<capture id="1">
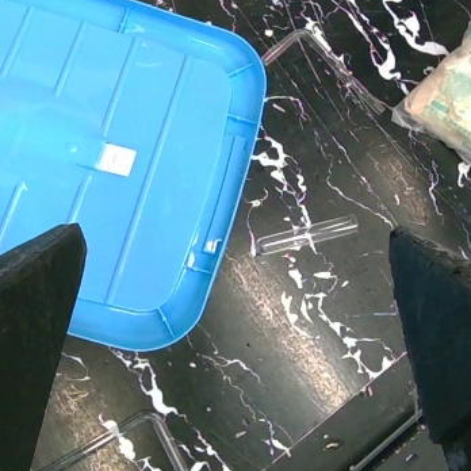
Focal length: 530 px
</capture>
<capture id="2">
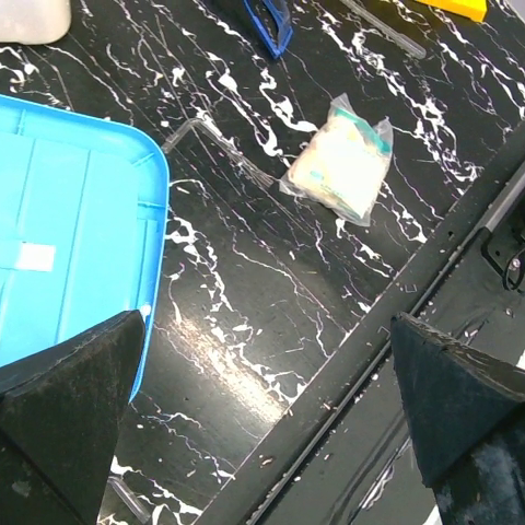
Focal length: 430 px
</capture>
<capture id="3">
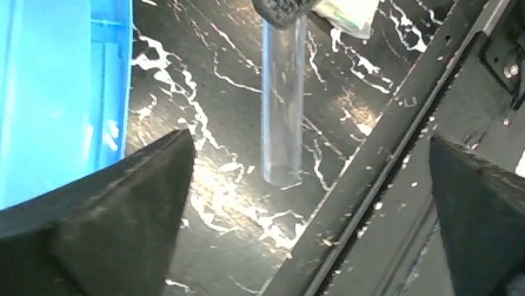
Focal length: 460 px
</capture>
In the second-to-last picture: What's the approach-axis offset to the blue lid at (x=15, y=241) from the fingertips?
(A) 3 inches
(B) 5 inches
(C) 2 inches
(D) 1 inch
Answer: (B) 5 inches
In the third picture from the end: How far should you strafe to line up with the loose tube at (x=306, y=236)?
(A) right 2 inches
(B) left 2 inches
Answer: (A) right 2 inches
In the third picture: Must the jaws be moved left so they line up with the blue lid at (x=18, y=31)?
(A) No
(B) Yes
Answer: (B) Yes
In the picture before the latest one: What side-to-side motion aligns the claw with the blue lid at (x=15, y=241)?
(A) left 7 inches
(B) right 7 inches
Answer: (A) left 7 inches
